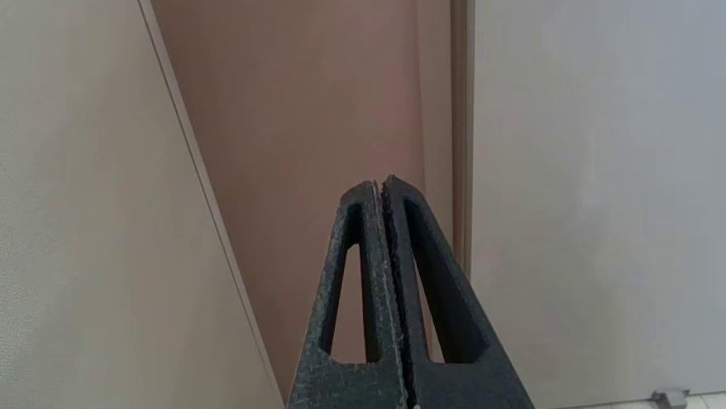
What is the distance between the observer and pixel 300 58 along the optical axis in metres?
0.580

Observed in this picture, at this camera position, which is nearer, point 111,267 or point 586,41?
point 111,267

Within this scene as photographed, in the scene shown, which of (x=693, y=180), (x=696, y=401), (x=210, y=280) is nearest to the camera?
(x=210, y=280)

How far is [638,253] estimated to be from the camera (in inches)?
26.98

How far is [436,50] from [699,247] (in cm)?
41.7

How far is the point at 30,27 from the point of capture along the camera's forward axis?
0.910 feet

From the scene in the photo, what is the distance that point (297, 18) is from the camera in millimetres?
557

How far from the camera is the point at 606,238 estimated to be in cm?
67.0

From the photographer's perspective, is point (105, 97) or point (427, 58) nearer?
point (105, 97)

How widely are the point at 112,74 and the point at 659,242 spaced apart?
63.2 centimetres

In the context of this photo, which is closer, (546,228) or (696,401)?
(546,228)

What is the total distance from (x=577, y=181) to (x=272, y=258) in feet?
1.315

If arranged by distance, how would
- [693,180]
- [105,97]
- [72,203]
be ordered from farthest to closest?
[693,180] → [105,97] → [72,203]

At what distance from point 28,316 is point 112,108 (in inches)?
6.47

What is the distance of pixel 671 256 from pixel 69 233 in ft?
2.227

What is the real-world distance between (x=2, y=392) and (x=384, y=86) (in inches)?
18.42

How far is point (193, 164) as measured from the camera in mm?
505

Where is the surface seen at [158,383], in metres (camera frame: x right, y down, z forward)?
(-0.145, 0.126, 0.366)

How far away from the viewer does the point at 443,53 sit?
1.837 feet

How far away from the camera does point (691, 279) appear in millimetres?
714

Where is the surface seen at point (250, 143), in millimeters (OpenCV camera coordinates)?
(-136, -72, 640)

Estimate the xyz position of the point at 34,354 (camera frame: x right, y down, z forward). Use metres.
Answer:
(-0.156, 0.071, 0.243)

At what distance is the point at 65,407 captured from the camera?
0.856ft
